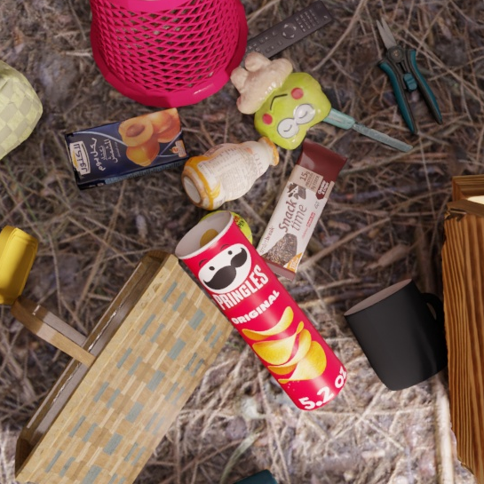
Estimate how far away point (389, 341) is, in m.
0.85
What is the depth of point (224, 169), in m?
0.88
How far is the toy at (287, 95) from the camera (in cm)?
92.4
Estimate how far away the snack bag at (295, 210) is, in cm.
93.3
